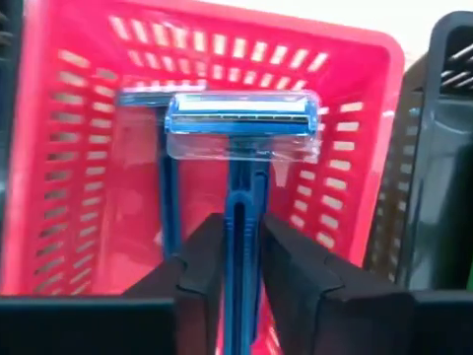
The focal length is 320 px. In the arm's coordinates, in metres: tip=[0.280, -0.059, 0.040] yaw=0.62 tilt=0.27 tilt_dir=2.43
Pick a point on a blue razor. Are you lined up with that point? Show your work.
Blue razor: at (239, 198)
Where the gripper would land: (247, 230)
Offset right in the image: about -0.003 m
Offset up in the image: about 0.012 m
Image right, in the arm's axes = (cos(yaw), sin(yaw)) = (cos(0.62), sin(0.62)) = (0.814, 0.581)
Image up, in the arm's axes = (-sin(yaw), cos(yaw)) = (-0.581, 0.814)
Move = offset right * image right + offset up * image up = -0.003 * (0.814, 0.581) + 0.012 * (-0.581, 0.814) = (-0.009, 0.008) m
Target = tip + move = (0.280, -0.059) + (-0.009, 0.008) = (0.271, -0.051) m
Distance to move = sqrt((-0.009)^2 + 0.008^2) = 0.012 m
Lined up (within 0.02 m)? 0.012 < 0.02, so yes
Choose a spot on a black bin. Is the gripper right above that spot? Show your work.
Black bin: at (454, 148)
Where the gripper would land: (247, 230)
Offset right in the image: about 0.103 m
Offset up in the image: about 0.027 m
Image right, in the arm's axes = (cos(yaw), sin(yaw)) = (cos(0.62), sin(0.62)) = (0.814, 0.581)
Image up, in the arm's axes = (-sin(yaw), cos(yaw)) = (-0.581, 0.814)
Move = offset right * image right + offset up * image up = 0.103 * (0.814, 0.581) + 0.027 * (-0.581, 0.814) = (0.068, 0.082) m
Target = tip + move = (0.280, -0.059) + (0.068, 0.082) = (0.348, 0.023) m
Distance to move = sqrt(0.068^2 + 0.082^2) = 0.107 m
Lined up (within 0.02 m)? 0.107 >= 0.02, so no
